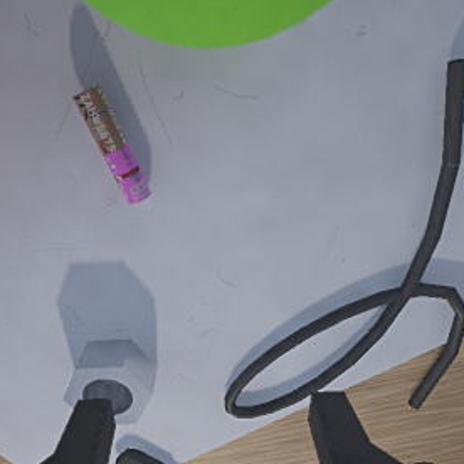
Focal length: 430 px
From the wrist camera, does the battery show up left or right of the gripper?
left
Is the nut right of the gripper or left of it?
left
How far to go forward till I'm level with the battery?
0.065 m
